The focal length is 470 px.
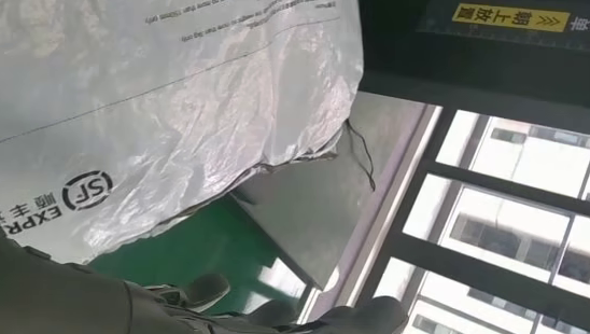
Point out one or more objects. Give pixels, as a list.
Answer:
- package (169, 70)

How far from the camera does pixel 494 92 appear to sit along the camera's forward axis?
40.1 cm

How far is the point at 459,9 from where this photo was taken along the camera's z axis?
45.4 centimetres

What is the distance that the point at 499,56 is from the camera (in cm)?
41.4

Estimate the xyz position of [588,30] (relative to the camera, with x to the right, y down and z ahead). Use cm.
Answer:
(24.1, -11.2, 39.5)

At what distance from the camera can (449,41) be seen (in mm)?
439

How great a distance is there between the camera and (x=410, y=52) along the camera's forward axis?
449mm

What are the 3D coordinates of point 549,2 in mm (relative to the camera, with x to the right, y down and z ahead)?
(224, -144, 423)

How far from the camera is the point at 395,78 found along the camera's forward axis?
44.4 cm

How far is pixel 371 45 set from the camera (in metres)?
0.469

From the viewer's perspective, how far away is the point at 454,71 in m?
0.422
